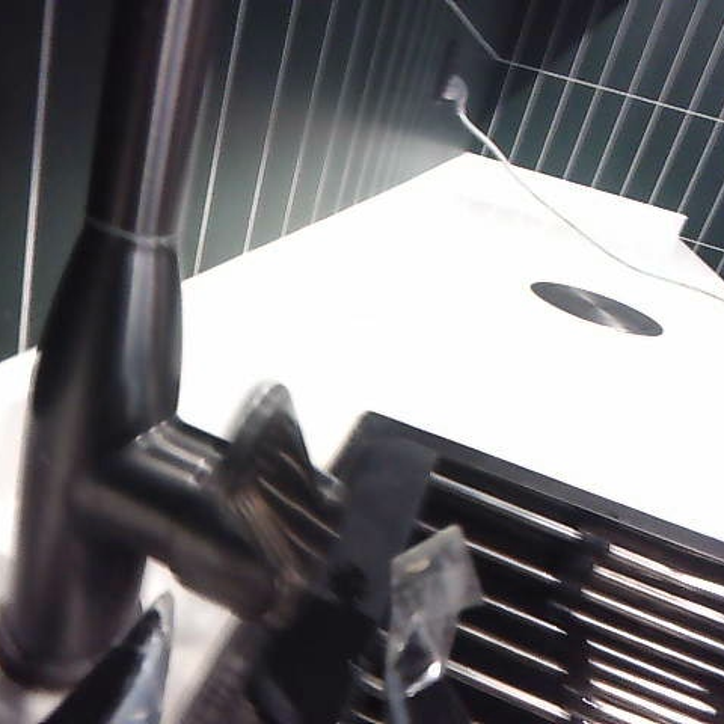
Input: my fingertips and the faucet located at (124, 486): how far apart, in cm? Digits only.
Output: 10.0
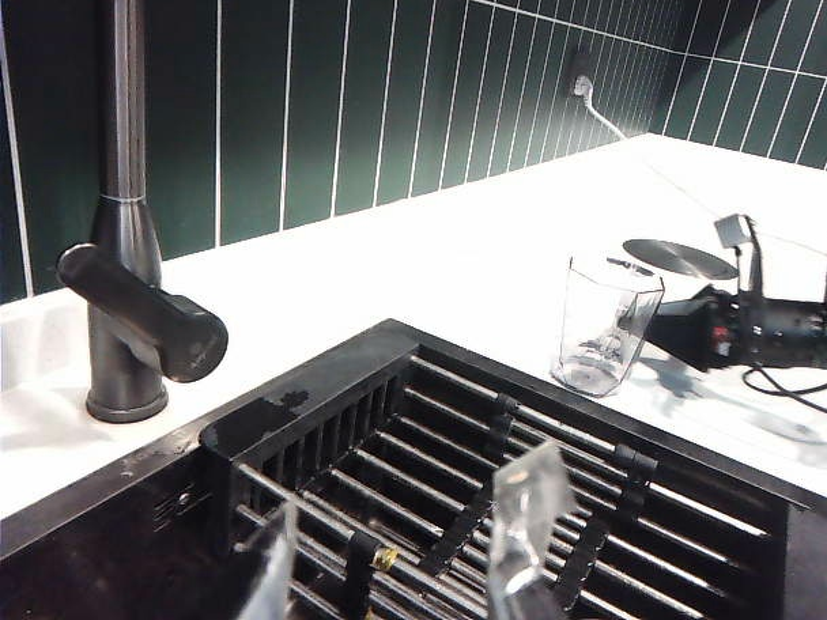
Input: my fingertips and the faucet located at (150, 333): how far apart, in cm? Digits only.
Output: 26.6
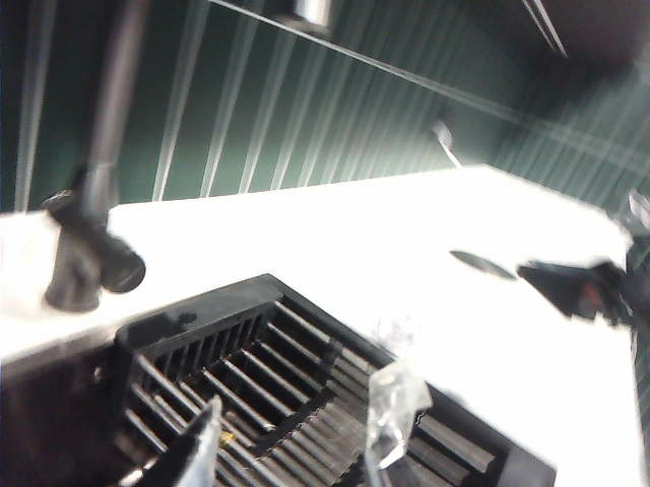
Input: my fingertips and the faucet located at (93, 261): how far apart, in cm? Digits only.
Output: 31.6
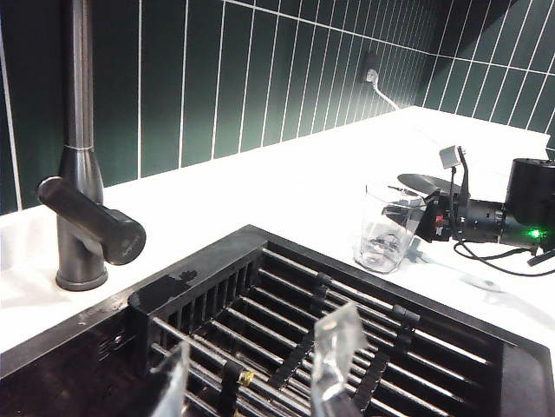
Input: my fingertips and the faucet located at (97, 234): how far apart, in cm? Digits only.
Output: 26.5
